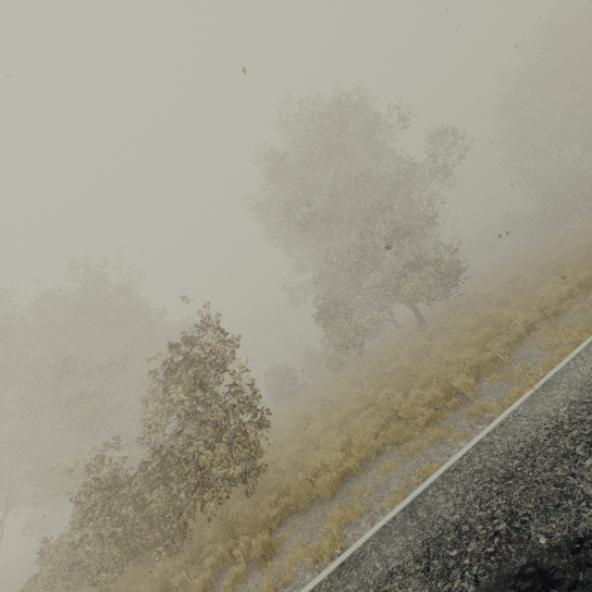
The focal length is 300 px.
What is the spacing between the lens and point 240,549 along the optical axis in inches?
244

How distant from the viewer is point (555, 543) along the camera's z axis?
2.76 m

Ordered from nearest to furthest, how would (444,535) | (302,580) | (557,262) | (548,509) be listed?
1. (548,509)
2. (444,535)
3. (302,580)
4. (557,262)

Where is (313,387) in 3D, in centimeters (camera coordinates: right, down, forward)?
(141, 748, 2431)

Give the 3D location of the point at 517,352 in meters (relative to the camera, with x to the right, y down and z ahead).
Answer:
(6.05, 1.55, 8.08)

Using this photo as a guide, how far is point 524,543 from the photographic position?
9.64 ft

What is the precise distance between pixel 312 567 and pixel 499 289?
17377mm

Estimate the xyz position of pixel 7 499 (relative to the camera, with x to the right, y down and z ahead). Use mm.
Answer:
(-11750, 8279, 12070)

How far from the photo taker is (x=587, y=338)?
6.54m

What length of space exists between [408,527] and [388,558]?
509 millimetres

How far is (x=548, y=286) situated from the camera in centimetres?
1198

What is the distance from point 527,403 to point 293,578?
4.97 meters

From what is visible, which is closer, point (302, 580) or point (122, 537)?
point (302, 580)

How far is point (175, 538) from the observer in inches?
341

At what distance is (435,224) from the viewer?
67.6ft

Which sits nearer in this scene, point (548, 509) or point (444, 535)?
point (548, 509)

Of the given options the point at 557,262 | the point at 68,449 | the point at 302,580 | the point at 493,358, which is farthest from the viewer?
the point at 68,449

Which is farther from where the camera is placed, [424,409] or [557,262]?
[557,262]

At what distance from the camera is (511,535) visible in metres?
3.10

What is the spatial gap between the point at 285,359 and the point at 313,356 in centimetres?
3449

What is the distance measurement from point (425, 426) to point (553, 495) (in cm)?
373

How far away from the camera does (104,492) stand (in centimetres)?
776
